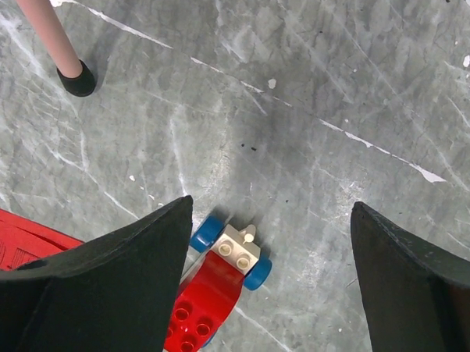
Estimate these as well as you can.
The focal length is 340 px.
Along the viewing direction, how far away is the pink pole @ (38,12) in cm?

16 centimetres

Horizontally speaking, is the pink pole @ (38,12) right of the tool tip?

no

